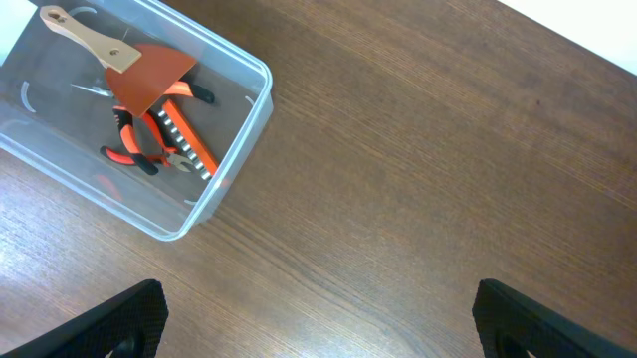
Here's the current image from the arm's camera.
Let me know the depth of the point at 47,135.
39.1 cm.
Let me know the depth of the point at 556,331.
6.3 cm.
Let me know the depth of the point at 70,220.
38.6 cm.
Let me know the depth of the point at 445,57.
39.7 cm.
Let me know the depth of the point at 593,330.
37.9 cm.
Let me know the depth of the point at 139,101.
36.0 cm.
